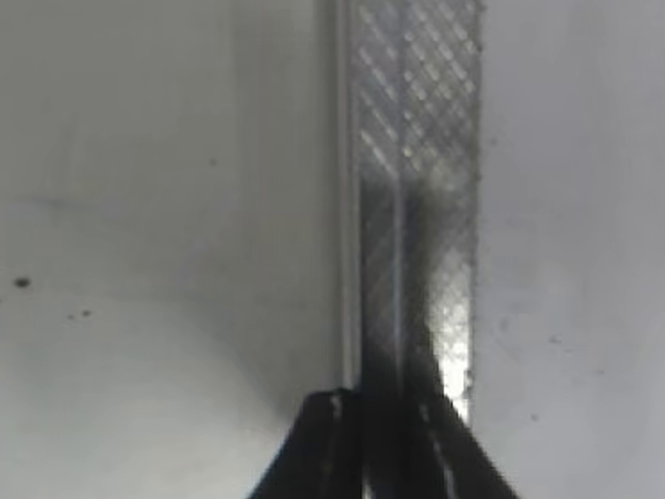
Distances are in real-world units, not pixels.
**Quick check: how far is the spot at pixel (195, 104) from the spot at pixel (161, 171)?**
10 mm

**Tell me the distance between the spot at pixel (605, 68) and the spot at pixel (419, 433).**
51 mm

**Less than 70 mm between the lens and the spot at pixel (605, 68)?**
nope

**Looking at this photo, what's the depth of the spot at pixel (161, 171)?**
111 mm

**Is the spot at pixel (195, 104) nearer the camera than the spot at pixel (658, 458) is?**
yep

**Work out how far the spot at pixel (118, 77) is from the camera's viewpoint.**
108 mm

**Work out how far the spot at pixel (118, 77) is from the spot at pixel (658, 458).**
93 mm

